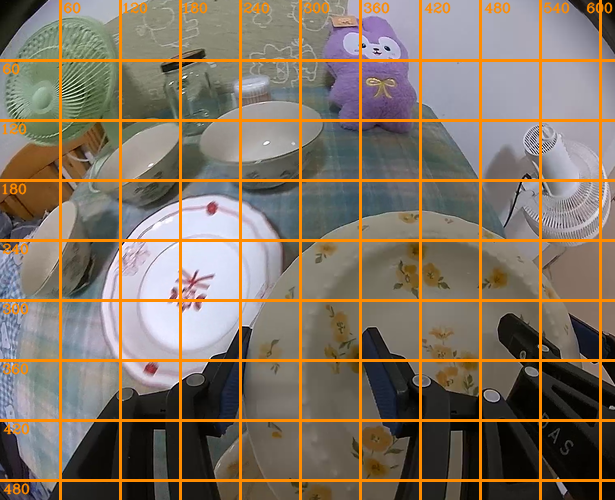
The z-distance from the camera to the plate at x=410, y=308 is 0.135 m.
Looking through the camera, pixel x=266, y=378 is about 0.091 m away.
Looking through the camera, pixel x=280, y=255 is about 0.189 m away.
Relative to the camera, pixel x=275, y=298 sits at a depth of 0.115 m.
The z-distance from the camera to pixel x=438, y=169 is 0.296 m.
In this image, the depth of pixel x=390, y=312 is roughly 0.133 m.
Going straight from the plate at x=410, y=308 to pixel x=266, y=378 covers 0.091 m.
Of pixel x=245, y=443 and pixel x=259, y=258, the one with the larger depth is pixel x=259, y=258.
